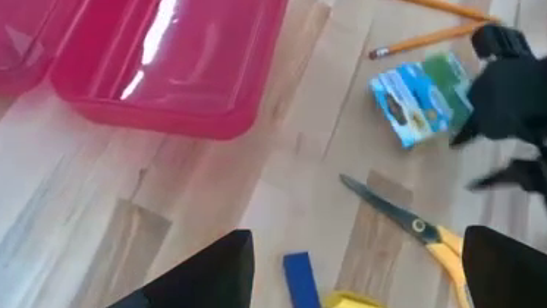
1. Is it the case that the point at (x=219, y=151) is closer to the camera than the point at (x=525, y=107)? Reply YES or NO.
NO
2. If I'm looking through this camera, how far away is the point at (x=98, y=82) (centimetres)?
35.7 cm
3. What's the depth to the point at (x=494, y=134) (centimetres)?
32.5 cm
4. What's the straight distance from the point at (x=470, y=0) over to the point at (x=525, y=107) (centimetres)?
30.4 cm
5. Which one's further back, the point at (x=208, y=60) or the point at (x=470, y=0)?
the point at (x=470, y=0)
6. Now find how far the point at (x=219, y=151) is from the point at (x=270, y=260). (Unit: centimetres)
9.2 cm
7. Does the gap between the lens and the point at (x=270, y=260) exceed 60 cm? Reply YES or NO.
NO
